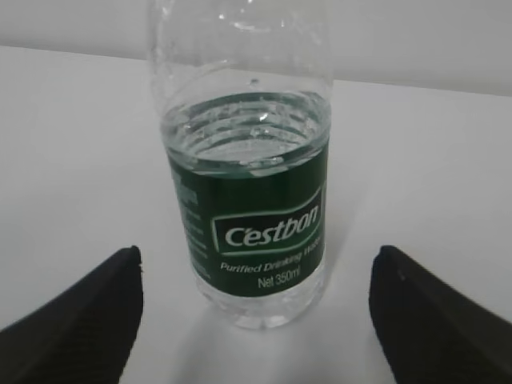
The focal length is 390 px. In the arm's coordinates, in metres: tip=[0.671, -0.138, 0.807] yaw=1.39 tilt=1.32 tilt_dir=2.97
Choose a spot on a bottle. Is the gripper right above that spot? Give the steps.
Bottle: pixel (247, 201)
Spot straight below the gripper: (259, 347)
Offset right in the image: about -0.001 m
Offset up in the image: about 0.012 m
Image right, in the arm's axes = (cos(yaw), sin(yaw)) = (cos(1.39), sin(1.39)) = (0.180, 0.984)
Image up, in the arm's axes = (-sin(yaw), cos(yaw)) = (-0.984, 0.180)
Move = offset right * image right + offset up * image up = -0.001 * (0.180, 0.984) + 0.012 * (-0.984, 0.180) = (-0.012, 0.001) m
Goal = tip + move = (0.671, -0.138) + (-0.012, 0.001) = (0.659, -0.137) m
Distance to move = sqrt((-0.012)^2 + 0.001^2) = 0.012 m
Lined up (within 0.02 m)? 0.012 < 0.02, so yes
